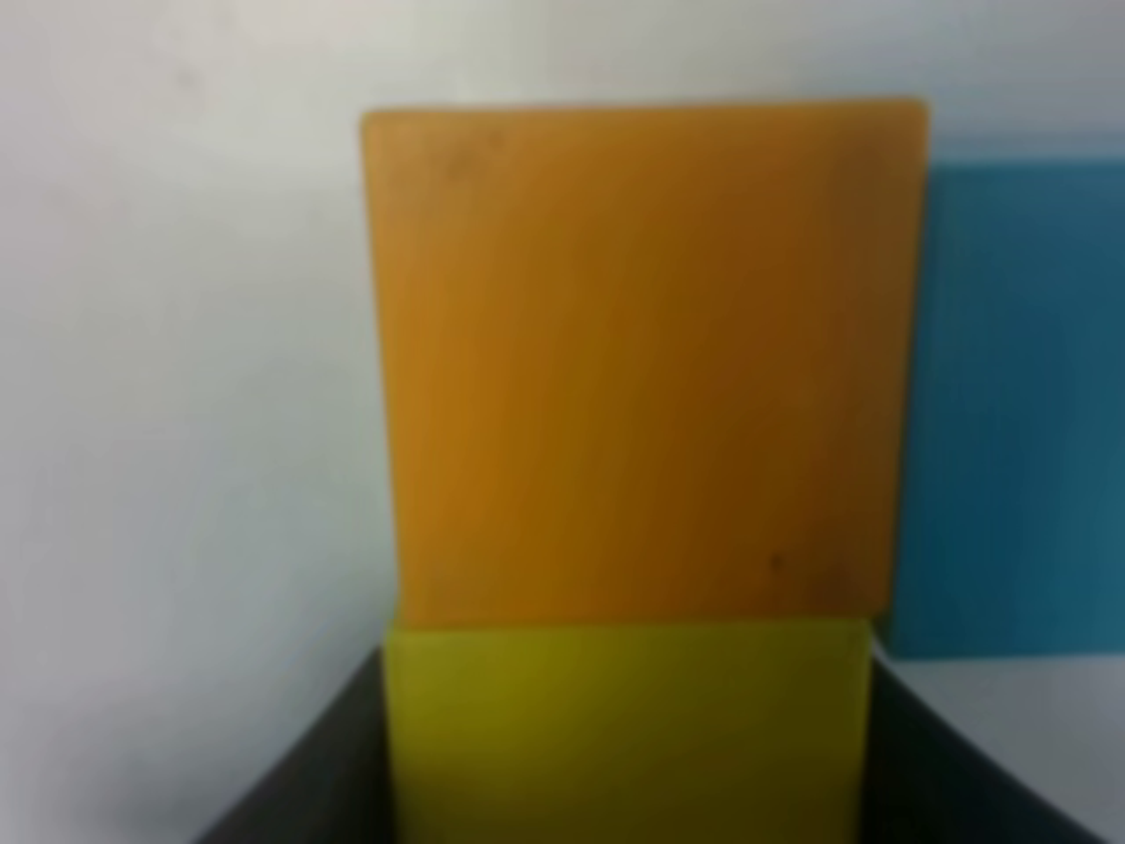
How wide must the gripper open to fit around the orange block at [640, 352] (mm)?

About 47 mm across.

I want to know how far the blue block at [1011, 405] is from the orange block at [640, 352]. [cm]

That's roughly 4 cm.

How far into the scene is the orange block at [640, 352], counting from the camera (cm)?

About 10 cm from the camera.

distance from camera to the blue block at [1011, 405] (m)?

About 0.10 m from the camera.

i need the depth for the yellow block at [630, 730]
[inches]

Depth: 4 in.

